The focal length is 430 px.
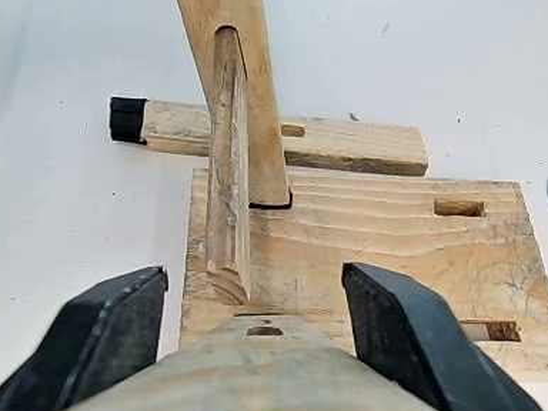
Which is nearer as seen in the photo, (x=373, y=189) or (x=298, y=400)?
(x=298, y=400)

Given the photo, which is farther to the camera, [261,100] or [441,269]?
[441,269]

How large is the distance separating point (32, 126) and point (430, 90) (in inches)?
12.42

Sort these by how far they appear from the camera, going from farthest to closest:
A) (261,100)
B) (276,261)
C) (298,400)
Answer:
(276,261)
(261,100)
(298,400)

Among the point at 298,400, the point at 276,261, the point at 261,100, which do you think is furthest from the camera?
the point at 276,261

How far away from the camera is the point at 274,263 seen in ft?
0.833

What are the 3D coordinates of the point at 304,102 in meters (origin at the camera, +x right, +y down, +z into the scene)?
(0.024, -0.081, 0.363)

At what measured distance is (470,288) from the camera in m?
0.259

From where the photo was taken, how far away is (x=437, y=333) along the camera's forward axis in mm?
69

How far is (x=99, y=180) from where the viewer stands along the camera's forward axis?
30.7 centimetres

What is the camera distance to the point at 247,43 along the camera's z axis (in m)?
0.156

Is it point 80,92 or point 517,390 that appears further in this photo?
point 80,92

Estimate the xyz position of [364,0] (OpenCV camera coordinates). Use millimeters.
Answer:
(81, -185, 433)

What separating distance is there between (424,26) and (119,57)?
26.8 centimetres

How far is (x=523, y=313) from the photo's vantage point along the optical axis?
0.255 meters

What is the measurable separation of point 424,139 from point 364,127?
4.7 cm

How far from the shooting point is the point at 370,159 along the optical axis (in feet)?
1.096

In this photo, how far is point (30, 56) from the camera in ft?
1.183

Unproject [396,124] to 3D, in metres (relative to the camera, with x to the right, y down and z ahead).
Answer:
(0.095, -0.061, 0.358)

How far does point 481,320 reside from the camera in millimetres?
249

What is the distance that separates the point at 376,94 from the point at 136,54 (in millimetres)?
199

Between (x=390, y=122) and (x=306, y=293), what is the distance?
0.178 meters

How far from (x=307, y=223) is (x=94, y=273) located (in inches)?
5.53
